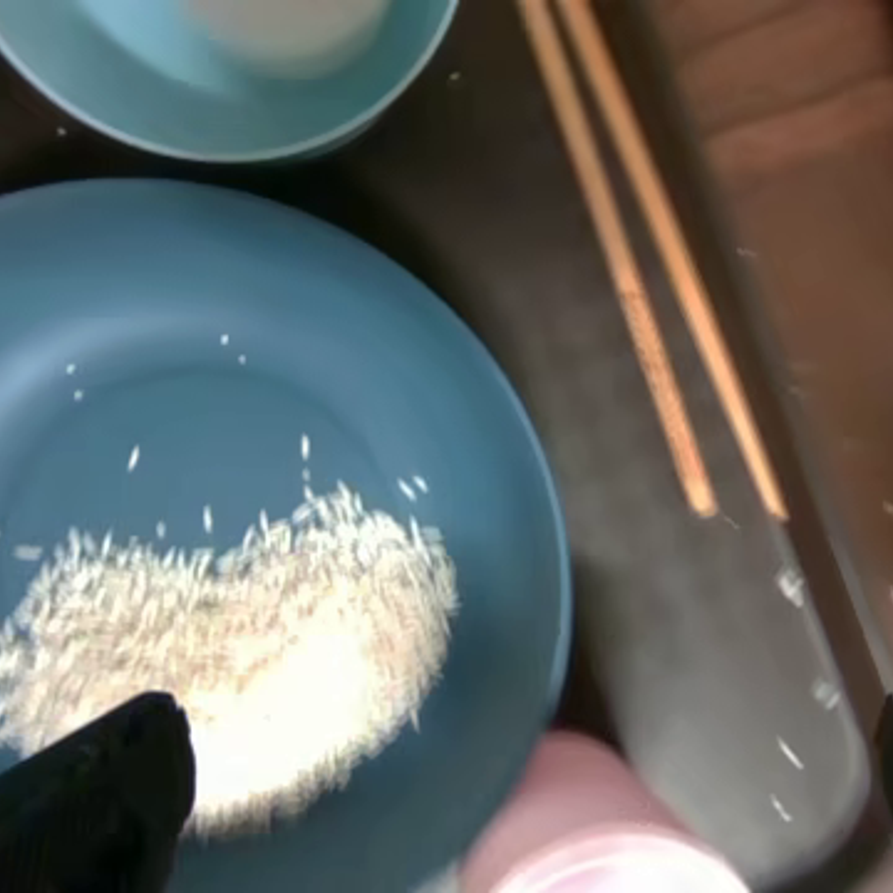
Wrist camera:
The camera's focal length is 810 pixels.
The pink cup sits 0.100 m from the gripper's fingertips.
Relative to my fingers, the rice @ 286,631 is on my left.
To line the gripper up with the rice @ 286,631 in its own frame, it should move 0.072 m left and 0.082 m down.
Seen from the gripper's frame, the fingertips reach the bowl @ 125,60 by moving 0.104 m left, 0.071 m up and 0.156 m forward.
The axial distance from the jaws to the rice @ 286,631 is 0.120 m.
